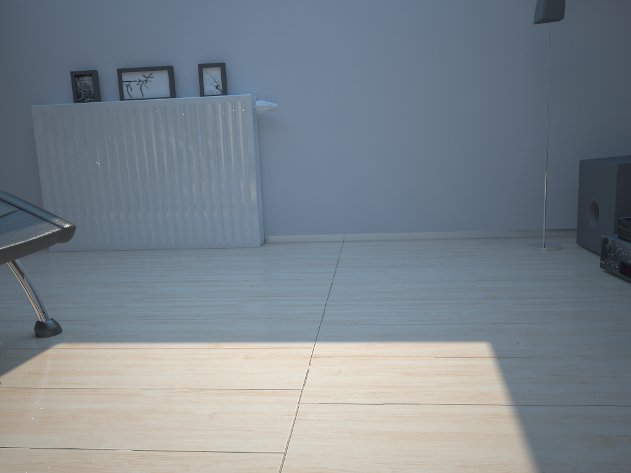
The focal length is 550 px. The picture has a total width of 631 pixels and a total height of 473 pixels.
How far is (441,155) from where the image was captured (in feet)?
9.41

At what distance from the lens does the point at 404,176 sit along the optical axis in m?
2.91

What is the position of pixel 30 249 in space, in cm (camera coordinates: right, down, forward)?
(-69, 3, 133)

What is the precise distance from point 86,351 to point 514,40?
95.1 inches

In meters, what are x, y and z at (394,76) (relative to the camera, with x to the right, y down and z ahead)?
(0.41, -0.83, 2.82)

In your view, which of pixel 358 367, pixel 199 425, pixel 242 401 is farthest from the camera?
pixel 358 367

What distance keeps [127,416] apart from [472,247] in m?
1.96

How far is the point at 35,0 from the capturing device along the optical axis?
116 inches

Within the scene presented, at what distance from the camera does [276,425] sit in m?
1.07

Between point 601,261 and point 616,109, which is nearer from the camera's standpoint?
point 601,261

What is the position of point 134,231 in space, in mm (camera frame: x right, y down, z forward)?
(-989, -29, 2979)

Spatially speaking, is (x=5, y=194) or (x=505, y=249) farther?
(x=505, y=249)

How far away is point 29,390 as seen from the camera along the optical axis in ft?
4.18

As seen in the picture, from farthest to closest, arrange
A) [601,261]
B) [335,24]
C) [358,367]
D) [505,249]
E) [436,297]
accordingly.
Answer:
[335,24], [505,249], [601,261], [436,297], [358,367]

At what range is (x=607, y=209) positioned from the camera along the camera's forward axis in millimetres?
2276

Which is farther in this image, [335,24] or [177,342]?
[335,24]

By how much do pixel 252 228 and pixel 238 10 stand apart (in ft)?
3.73

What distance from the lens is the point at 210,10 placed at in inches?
113

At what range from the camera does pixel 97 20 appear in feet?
9.60

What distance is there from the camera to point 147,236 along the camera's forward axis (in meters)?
2.98

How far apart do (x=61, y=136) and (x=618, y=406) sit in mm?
2831

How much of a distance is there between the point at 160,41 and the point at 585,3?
216cm

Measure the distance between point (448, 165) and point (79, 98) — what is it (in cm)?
201
